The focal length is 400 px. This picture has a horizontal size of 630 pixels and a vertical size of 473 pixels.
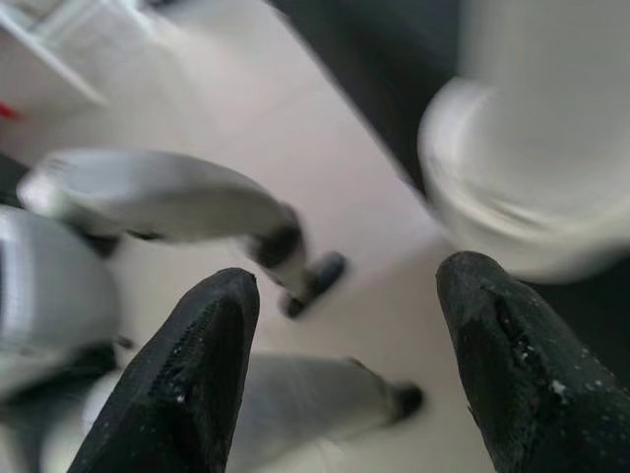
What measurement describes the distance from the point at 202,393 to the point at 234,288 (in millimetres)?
26

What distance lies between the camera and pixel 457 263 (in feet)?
0.308

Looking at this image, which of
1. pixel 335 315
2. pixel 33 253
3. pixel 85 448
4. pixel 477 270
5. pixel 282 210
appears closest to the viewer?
pixel 85 448

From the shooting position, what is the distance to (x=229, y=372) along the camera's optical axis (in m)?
0.079

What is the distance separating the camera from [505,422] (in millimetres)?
68

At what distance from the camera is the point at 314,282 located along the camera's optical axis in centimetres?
83.4

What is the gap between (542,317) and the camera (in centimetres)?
6.8

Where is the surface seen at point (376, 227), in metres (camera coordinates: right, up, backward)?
(0.132, 0.012, -0.860)

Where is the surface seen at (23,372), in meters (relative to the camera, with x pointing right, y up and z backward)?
(-0.165, -0.079, -0.224)

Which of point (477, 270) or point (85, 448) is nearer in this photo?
point (85, 448)

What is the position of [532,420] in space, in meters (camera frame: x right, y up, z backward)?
(0.033, -0.029, -0.061)

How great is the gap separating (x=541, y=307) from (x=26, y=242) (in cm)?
27.5

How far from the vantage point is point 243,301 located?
89mm

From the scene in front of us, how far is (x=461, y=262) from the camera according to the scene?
0.093 m

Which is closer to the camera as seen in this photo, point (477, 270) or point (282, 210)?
point (477, 270)

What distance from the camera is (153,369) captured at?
0.065 meters

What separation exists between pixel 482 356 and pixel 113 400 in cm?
6.5

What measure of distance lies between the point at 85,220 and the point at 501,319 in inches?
12.50

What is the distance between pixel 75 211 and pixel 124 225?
3.6cm

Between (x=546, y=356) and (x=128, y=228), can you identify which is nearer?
(x=546, y=356)

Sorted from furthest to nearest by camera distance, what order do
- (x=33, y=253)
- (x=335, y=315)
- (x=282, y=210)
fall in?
(x=335, y=315), (x=282, y=210), (x=33, y=253)

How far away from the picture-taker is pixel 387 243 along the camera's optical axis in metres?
0.846

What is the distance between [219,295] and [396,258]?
0.775 metres
